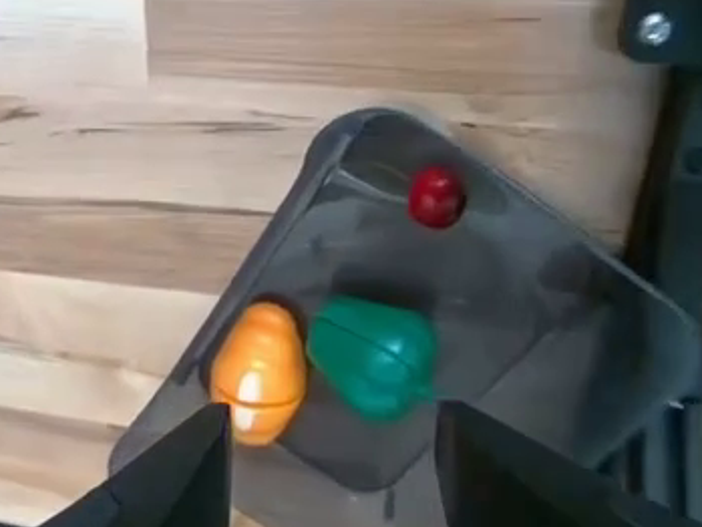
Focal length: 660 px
Q: If the arm reached for the image centre instead of the tupperware, which way would it be off from the tupperware, left or right?
[A] left
[B] right
A: [A] left
Q: If the camera swivels sideways, in which direction, right or left, does the tupperware get centred before it is lost?
[A] right
[B] left
A: [A] right
Q: In the camera image, with column numbers increasing leftward, does the red berry have a larger or smaller column number than the gripper?
[A] smaller
[B] larger
A: [A] smaller
Q: In OpenGL-style texture coordinates with v = 0 at the bottom of the image, which has the greater v, the tupperware or the red berry?
[A] the red berry
[B] the tupperware
A: [A] the red berry
Q: If the image is read out row by row starting from the top, is the orange fruit at (258, 375) reached before the red berry?
[A] yes
[B] no
A: [B] no
Q: If your gaze crosses the photo side to side and lands on the red berry earlier than the orange fruit at (258, 375), which edge is it heading toward, left or right?
[A] right
[B] left
A: [B] left
